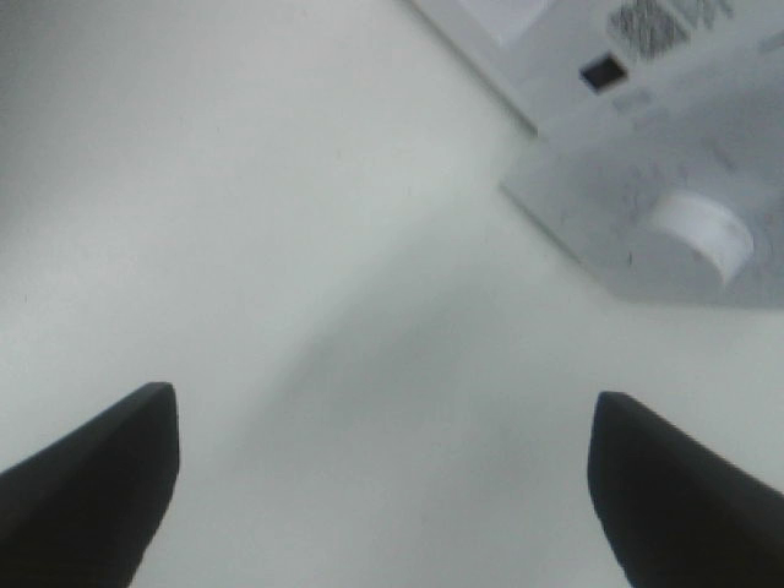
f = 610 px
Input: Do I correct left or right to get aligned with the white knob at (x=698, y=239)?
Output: right
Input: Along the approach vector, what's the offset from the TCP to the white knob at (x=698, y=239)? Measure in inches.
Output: ~3.4 inches
